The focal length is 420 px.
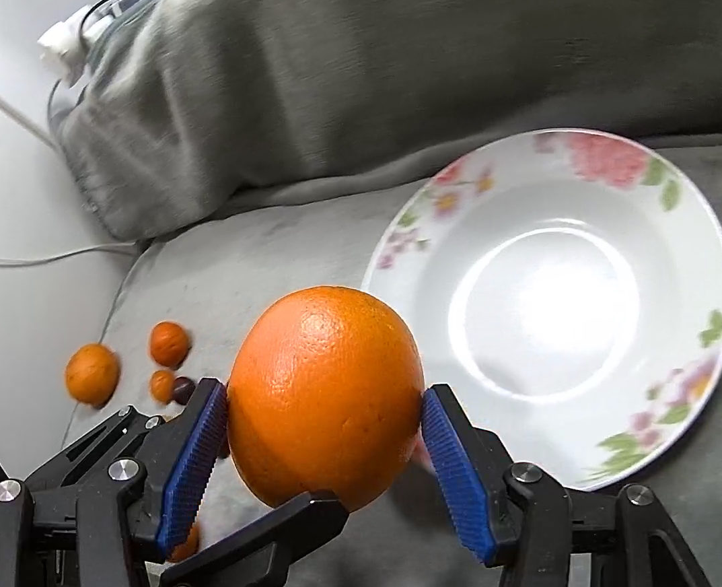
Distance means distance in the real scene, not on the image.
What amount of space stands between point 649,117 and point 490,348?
0.530 ft

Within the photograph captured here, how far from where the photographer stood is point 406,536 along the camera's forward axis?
168 mm

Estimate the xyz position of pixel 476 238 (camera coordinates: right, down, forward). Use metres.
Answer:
(0.062, -0.029, 0.216)

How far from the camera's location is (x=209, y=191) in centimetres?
35.8

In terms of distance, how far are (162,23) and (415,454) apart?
11.94 inches

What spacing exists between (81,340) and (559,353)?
0.532m

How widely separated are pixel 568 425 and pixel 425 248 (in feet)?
0.387

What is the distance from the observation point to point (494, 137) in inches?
9.39

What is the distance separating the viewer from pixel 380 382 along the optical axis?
0.108m

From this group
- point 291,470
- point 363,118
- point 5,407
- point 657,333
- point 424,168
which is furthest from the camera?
point 5,407

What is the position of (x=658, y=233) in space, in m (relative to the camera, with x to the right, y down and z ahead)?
(0.135, -0.025, 0.151)

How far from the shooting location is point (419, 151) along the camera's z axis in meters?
0.274

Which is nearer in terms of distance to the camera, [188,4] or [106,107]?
[188,4]

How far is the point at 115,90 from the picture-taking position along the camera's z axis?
0.255 metres

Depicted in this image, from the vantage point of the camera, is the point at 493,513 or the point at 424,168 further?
the point at 424,168

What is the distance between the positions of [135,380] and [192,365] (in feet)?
0.324

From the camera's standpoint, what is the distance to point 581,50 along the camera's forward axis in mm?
164

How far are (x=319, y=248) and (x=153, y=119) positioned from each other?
17.4 cm

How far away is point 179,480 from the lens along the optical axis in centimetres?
7.2

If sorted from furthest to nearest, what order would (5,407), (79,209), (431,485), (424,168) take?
1. (79,209)
2. (5,407)
3. (424,168)
4. (431,485)

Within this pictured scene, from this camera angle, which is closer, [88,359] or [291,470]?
[291,470]

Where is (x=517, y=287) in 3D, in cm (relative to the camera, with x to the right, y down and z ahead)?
(7.9, -0.3, 19.7)

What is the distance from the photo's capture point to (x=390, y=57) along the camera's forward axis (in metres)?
0.197
